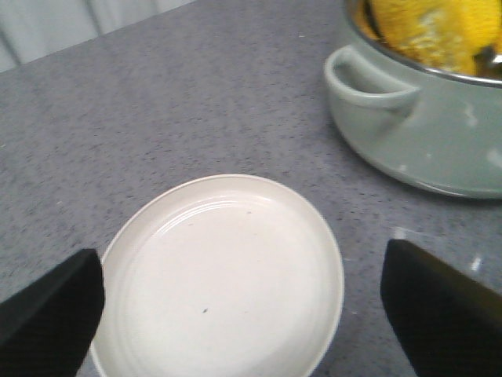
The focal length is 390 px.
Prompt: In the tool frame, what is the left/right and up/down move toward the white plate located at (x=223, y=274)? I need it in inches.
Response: Move the gripper 0.5 inches left and 4.9 inches down.

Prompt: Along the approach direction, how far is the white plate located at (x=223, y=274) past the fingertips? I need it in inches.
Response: About 6.5 inches along the axis.

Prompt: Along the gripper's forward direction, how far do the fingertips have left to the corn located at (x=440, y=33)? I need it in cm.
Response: Around 18.1 centimeters forward.

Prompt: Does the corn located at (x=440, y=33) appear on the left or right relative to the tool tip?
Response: right

